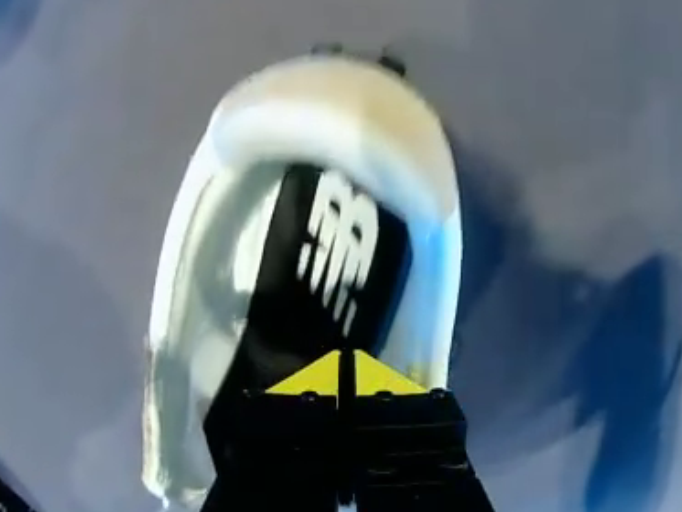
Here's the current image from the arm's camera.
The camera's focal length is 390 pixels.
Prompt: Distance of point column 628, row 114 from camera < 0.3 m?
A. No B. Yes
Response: B

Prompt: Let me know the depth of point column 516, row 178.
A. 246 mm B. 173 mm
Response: B

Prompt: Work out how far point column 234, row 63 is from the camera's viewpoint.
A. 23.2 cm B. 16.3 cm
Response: B

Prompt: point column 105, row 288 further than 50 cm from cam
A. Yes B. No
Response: B

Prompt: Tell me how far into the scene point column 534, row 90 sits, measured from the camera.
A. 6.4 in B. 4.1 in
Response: A

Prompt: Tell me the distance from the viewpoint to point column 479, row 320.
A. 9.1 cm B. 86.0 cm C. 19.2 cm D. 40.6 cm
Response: C

